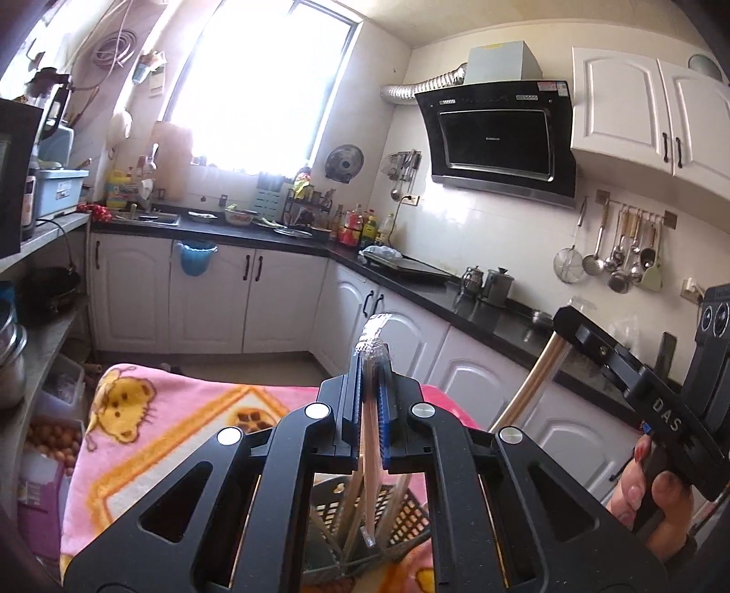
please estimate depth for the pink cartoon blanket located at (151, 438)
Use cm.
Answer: I'd say 30.2 centimetres.
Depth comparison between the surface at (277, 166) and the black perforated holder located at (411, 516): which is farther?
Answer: The farther one is the surface at (277, 166).
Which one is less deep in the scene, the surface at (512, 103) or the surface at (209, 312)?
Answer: The surface at (512, 103), by the look of it.
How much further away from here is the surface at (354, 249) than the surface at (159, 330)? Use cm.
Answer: My estimate is 59.9 centimetres.
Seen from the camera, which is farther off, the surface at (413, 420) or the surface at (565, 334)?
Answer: I think the surface at (565, 334).
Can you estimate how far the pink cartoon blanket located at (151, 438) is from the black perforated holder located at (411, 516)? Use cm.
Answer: It's about 39.6 centimetres.
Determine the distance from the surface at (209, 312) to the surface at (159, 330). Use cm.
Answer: My estimate is 28.2 centimetres.
